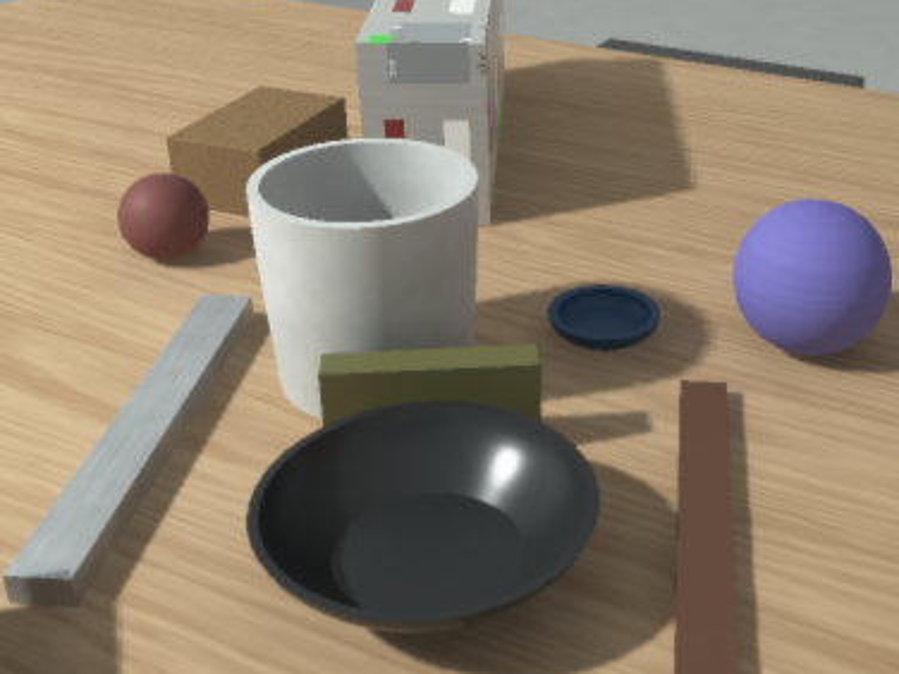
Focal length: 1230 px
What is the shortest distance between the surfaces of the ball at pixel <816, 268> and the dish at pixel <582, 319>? 35 mm
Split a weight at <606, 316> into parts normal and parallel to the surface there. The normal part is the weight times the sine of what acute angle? 89 deg
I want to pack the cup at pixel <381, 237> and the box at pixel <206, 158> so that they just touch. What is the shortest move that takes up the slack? 126 mm
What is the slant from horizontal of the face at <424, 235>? 89 deg
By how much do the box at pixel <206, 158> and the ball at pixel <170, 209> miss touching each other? 31 mm
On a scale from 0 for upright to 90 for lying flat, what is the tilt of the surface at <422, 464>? 49 deg
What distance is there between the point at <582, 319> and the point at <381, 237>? 138 mm
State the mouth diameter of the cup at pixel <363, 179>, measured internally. 80 mm
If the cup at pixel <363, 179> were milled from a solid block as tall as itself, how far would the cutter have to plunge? 85 mm
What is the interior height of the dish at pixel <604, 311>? 7 mm
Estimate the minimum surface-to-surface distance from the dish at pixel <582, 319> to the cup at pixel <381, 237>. 37 mm
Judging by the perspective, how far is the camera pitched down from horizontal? 30 deg
